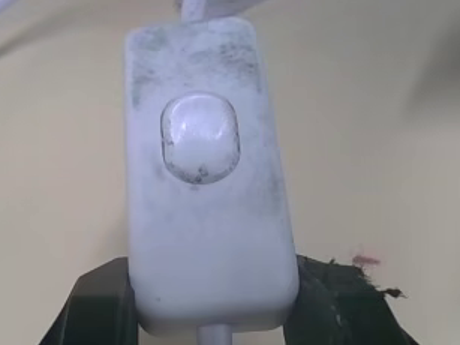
how wide the small white switch at pixel <204, 174> is?
1.1 cm
depth of the small white switch at pixel <204, 174>
1. 20.8 cm
2. 13.3 cm
3. 8.6 cm
4. 32.4 cm
3
